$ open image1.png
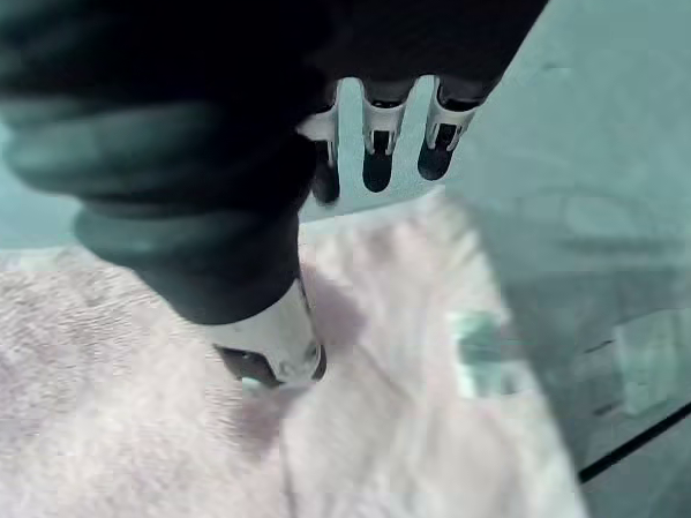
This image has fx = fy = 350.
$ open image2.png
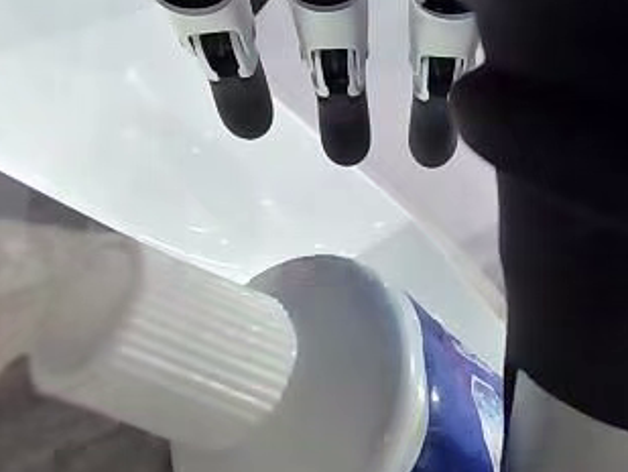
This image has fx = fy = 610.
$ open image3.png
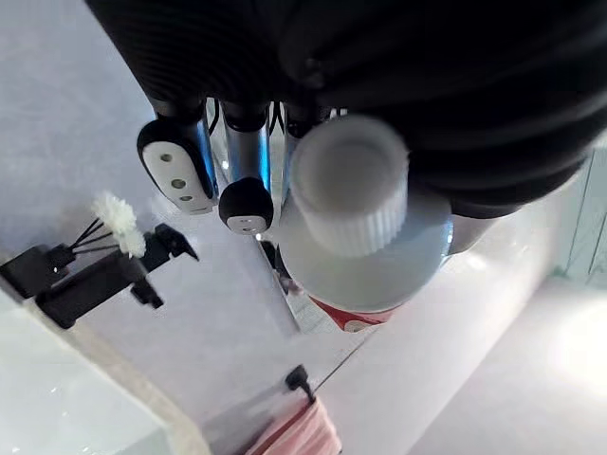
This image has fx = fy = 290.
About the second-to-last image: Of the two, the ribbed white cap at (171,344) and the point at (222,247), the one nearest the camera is the ribbed white cap at (171,344).
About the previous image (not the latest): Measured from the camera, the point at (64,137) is 37.6 cm away.
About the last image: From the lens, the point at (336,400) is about 84.3 cm away.
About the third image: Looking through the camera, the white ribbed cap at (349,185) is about 5.7 cm away.
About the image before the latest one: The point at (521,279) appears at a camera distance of 6.0 cm.
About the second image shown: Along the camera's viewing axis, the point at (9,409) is 7.4 cm out.
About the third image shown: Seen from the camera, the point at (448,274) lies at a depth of 100.3 cm.
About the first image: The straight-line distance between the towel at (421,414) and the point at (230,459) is 13.1 cm.
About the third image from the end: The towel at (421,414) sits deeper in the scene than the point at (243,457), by 4.6 cm.
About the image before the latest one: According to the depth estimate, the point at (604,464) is 5.8 cm from the camera.
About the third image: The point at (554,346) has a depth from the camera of 127.4 cm.
